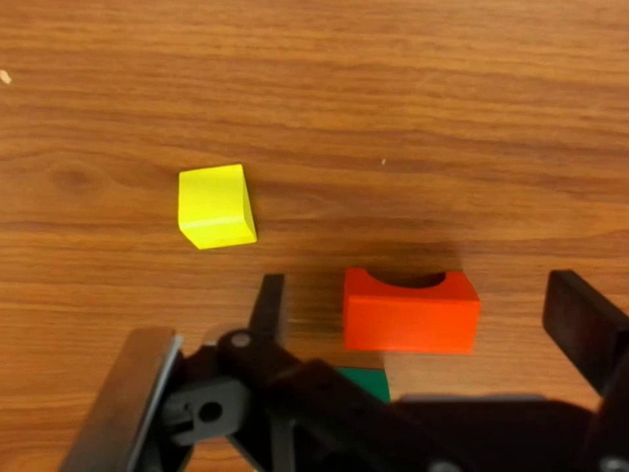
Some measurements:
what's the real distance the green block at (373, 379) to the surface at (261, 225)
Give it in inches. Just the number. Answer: 4.0
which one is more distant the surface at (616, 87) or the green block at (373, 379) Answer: green block at (373, 379)
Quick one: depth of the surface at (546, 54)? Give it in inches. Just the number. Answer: 7.8
